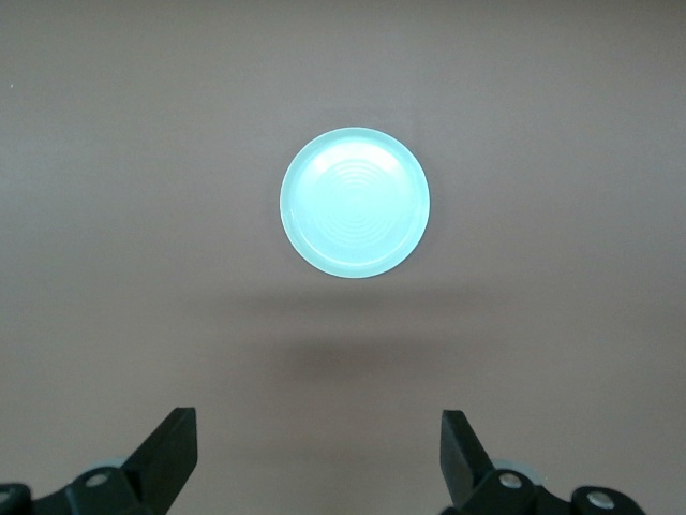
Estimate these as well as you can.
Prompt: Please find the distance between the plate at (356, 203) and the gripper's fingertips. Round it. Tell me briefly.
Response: The gap between the jaw tips and the plate at (356, 203) is about 39 cm.

